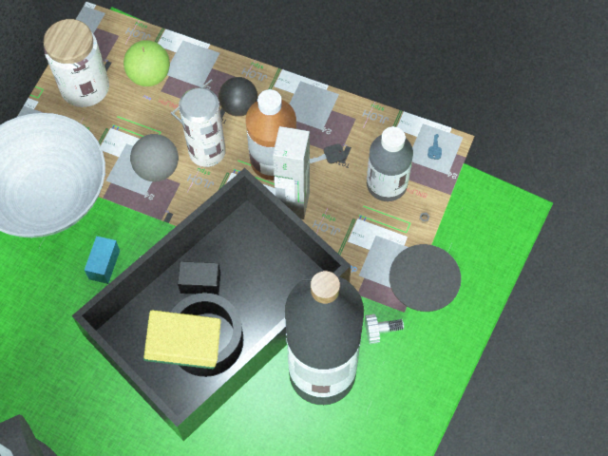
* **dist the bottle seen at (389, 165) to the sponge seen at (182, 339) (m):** 0.4
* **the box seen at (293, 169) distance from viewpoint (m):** 1.4
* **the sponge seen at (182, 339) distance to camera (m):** 1.3
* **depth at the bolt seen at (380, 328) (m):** 1.4
